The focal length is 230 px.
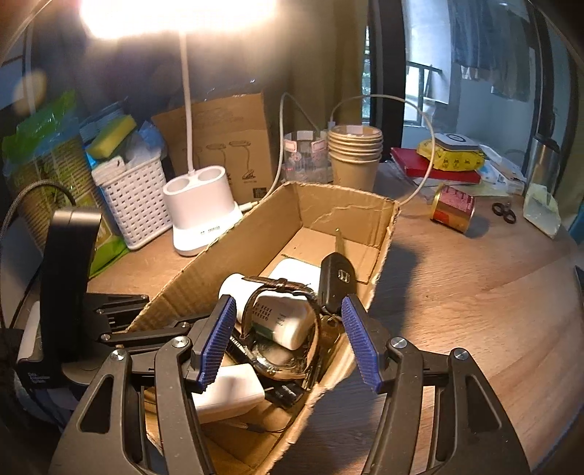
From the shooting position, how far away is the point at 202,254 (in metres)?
0.174

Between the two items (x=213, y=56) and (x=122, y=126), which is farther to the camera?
(x=213, y=56)

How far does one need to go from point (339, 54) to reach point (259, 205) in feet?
1.103

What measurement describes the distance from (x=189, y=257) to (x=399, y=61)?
1.943ft

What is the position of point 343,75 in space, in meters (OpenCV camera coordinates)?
(0.101, -0.300, 0.327)

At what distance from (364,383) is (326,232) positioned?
0.590ft

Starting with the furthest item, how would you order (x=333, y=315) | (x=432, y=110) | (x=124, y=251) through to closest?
(x=432, y=110), (x=124, y=251), (x=333, y=315)

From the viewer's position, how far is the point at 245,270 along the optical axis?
0.220m

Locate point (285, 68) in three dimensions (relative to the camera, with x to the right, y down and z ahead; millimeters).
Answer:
(-6, -302, 316)

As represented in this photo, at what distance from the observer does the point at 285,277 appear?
0.209 m

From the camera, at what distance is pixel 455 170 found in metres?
0.323

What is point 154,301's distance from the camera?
14.0 cm

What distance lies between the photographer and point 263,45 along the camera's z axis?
0.273 meters

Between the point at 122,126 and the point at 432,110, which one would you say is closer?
the point at 122,126

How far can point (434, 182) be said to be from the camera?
1.126 feet

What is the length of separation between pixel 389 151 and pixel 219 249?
516 mm

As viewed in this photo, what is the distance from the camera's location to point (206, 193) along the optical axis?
0.279 metres
